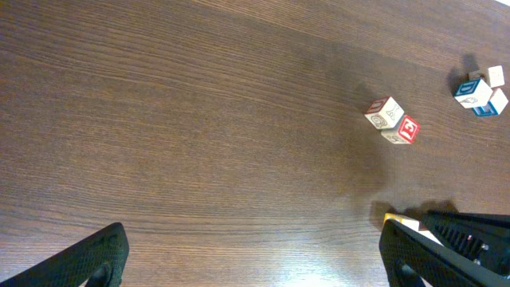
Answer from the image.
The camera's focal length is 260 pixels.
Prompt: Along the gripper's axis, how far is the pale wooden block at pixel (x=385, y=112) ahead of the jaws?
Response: 25.0cm.

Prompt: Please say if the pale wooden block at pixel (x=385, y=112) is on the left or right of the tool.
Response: Right.

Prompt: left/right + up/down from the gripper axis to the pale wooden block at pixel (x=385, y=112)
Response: 17.0cm right / 3.8cm down.

